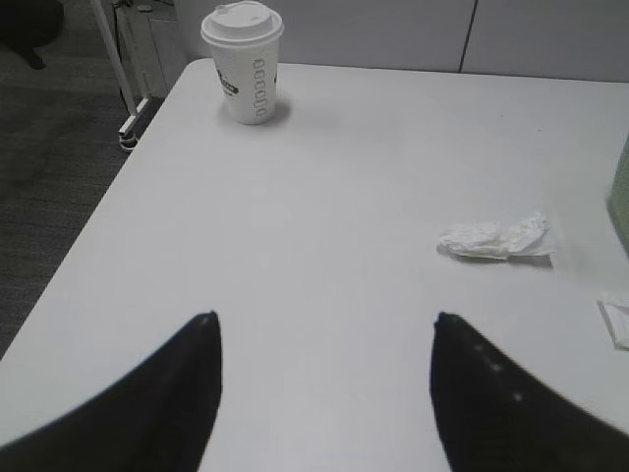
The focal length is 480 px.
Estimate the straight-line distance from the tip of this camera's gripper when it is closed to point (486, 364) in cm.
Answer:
4.2

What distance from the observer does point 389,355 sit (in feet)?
1.255

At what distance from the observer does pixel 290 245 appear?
46.2 centimetres

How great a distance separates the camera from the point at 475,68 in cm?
68.6

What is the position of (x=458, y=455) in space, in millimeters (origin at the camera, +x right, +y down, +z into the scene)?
(29, 49, 101)

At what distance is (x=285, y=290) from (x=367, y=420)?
0.129 m

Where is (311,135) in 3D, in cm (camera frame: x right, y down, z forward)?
(-0.8, -10.4, 58.5)

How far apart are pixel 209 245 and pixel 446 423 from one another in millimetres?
378

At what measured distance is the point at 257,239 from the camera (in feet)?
1.530

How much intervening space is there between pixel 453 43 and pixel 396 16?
0.089 metres

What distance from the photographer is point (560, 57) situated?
0.662 metres

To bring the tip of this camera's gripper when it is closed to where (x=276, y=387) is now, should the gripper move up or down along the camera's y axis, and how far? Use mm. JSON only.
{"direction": "down", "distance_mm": 93}

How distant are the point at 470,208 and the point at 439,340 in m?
0.411

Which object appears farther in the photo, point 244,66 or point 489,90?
point 489,90

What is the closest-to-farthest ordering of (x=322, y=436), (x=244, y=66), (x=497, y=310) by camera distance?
(x=322, y=436), (x=497, y=310), (x=244, y=66)

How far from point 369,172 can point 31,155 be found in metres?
1.612

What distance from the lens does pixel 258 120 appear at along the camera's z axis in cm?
59.9

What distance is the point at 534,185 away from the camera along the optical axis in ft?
1.718

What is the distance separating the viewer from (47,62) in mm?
2198

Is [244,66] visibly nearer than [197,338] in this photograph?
No

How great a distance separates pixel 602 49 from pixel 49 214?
4.970ft

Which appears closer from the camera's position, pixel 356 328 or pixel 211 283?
pixel 356 328

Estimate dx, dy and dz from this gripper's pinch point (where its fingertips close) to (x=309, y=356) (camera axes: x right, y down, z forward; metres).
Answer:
(-0.009, 0.074, 0.261)

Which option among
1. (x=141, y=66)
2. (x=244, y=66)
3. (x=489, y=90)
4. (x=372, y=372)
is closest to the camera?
(x=372, y=372)

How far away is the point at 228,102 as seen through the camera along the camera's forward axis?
23.30 inches

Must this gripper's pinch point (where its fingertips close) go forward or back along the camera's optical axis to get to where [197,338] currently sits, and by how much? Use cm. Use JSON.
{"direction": "back", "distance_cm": 1.9}

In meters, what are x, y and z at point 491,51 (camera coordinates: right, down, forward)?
(0.240, -0.233, 0.668)
